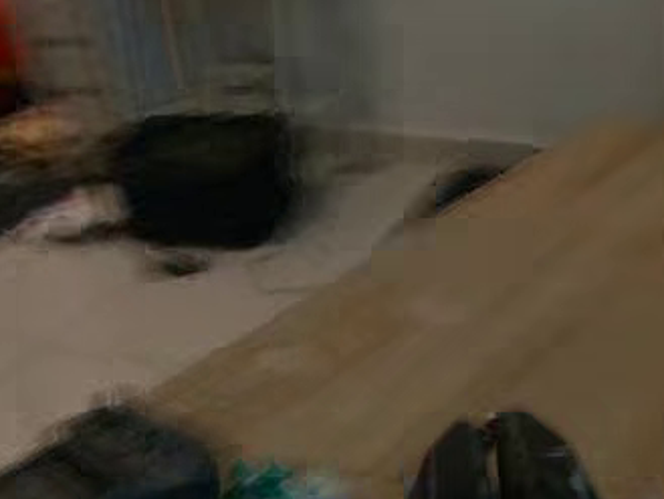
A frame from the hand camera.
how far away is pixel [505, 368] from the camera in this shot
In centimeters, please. 44.0 cm
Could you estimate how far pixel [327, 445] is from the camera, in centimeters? 40.3 cm
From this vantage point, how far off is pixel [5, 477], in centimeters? 37.2 cm
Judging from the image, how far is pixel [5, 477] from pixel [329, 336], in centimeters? 19.2 cm
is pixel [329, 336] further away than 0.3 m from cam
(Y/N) Y
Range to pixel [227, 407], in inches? 17.3 in
